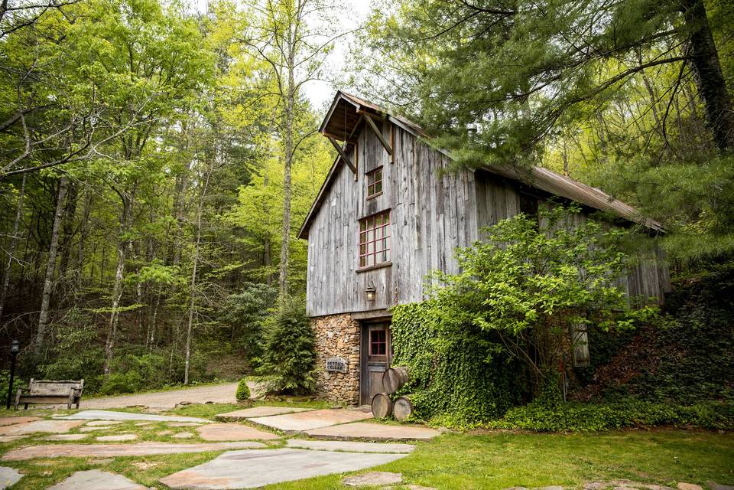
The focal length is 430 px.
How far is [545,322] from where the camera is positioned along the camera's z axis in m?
7.76

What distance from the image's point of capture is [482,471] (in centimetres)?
434

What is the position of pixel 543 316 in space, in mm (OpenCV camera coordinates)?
(3145, 1276, 7664)

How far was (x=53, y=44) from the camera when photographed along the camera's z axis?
20.3 feet

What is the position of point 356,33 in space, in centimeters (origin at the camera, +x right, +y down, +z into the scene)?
(-35, -717, 1457)

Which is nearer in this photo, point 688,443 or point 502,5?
point 688,443

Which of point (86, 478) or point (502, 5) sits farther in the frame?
point (502, 5)

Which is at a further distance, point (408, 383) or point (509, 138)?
point (408, 383)

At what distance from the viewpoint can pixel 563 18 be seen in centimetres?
561

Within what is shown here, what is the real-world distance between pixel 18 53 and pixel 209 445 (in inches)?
500

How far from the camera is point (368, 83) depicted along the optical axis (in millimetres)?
12836

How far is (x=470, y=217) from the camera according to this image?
27.2 feet

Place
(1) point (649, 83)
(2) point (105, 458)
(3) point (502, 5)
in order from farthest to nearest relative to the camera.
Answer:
(1) point (649, 83), (3) point (502, 5), (2) point (105, 458)

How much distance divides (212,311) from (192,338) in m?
1.61

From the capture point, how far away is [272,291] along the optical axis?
1867 centimetres

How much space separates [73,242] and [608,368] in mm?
21544

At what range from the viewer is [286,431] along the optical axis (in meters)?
7.12

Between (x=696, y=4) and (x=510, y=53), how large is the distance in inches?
88.2

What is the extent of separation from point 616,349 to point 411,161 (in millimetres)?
6923

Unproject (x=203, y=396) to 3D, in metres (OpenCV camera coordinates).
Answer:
(-4.71, 4.38, 12.38)

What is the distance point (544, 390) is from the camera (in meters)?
7.68

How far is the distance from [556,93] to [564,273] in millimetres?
2636

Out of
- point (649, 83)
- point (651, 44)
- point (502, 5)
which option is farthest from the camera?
point (649, 83)
